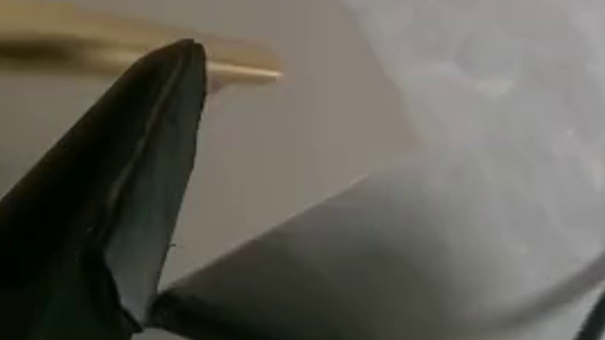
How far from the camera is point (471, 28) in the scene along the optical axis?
745 millimetres

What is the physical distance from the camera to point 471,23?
0.745 meters

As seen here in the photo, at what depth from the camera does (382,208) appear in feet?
2.573

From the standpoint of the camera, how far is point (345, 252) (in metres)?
0.799

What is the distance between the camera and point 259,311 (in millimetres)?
828

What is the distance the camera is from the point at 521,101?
0.737m

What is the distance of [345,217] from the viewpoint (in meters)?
0.796

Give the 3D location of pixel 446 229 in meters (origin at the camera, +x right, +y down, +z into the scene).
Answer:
(0.149, 0.061, 0.769)

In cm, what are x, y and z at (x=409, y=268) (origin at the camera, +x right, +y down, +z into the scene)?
(11.3, 10.1, 78.3)

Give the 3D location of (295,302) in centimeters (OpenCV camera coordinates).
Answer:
(-0.3, 13.6, 81.6)

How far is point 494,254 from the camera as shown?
0.759 m

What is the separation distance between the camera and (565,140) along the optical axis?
72.9 cm

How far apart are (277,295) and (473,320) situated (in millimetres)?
206
